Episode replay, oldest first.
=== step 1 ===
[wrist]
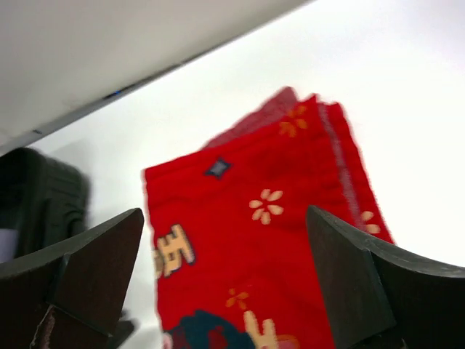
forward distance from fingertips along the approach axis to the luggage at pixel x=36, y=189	18.0 cm.
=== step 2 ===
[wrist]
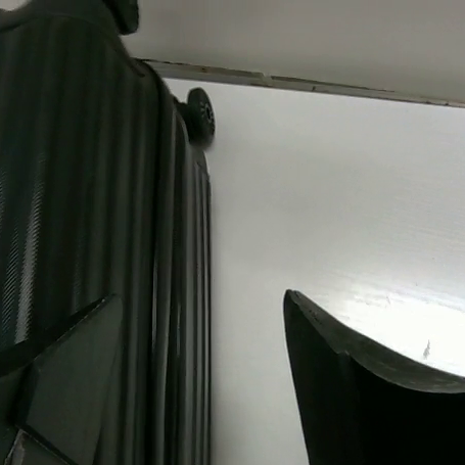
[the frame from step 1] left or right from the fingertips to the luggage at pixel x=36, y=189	Left.
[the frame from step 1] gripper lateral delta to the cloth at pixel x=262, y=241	Right 3.5 cm.
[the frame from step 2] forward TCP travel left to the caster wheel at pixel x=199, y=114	24.6 cm.
